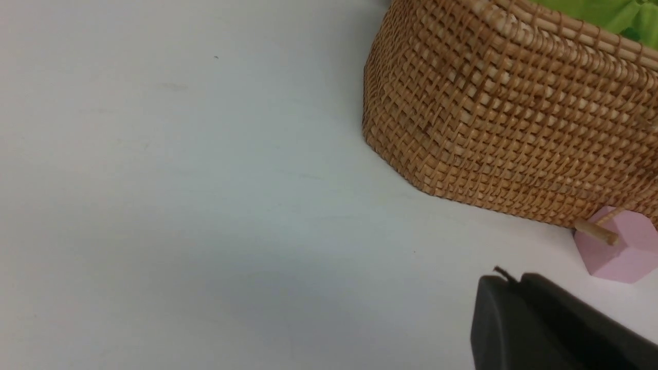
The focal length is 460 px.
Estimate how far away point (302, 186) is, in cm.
28.4
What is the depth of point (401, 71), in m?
0.296
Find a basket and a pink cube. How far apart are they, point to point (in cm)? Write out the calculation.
Basket: pixel (510, 93), depth ≈ 25.5 cm
Pink cube: pixel (620, 262), depth ≈ 29.9 cm
Gap across the image ≈ 13.2 cm
Depth gap = 29.9 - 25.5 = 4.4 cm
Straight-line distance = √(gap across the image² + depth gap²) = √(13.2² + 4.4²) = 13.9 cm
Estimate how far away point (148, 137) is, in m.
0.272
